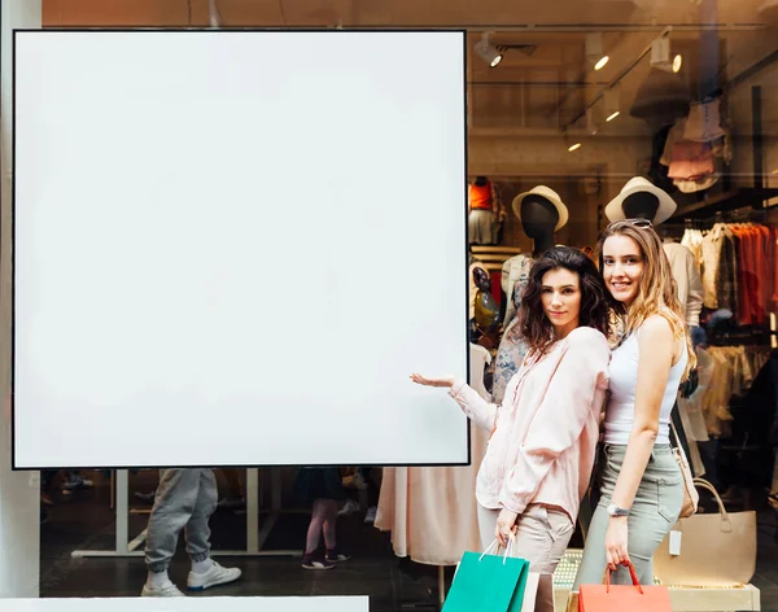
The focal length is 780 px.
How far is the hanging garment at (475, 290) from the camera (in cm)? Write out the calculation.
Edges: (472, 256), (472, 319)
True span ~ 27.6 cm
Span in the image = 319 - 256 = 63 px
Distance = focal length * true span / span in the image = 780 * 27.6 / 63 = 341.7 cm
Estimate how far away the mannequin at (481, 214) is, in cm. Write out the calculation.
Edges: (482, 175), (483, 245)
True span ~ 30.9 cm
Span in the image = sqrt((483 - 482)**2 + (245 - 175)**2) = 70 px
Distance = focal length * true span / span in the image = 780 * 30.9 / 70 = 344.3 cm
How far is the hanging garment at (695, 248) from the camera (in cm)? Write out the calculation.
Edges: (699, 229), (697, 268)
True span ~ 17.9 cm
Span in the image = sqrt((699 - 697)**2 + (268 - 229)**2) = 39 px
Distance = focal length * true span / span in the image = 780 * 17.9 / 39 = 358.0 cm
